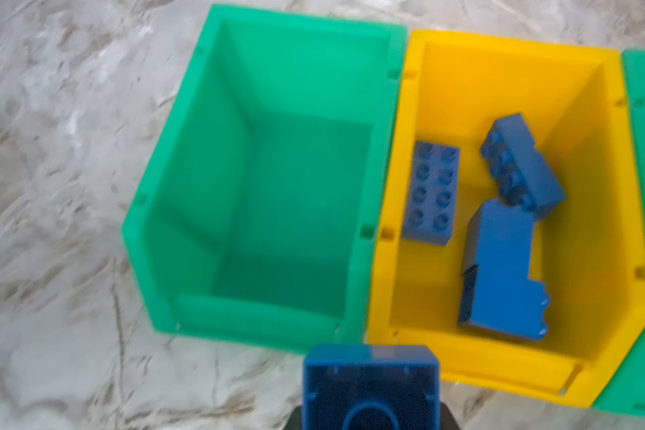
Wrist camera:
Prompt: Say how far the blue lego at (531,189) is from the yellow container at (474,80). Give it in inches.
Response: approximately 2.9 inches

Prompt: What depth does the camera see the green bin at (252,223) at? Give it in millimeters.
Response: approximately 242 millimeters

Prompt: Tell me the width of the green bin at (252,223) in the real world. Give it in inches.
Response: approximately 4.7 inches

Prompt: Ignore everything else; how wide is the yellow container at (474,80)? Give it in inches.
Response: approximately 4.8 inches

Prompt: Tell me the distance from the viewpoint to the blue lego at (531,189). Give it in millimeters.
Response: approximately 210 millimeters

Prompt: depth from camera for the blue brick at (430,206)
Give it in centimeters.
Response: approximately 22.1 centimeters

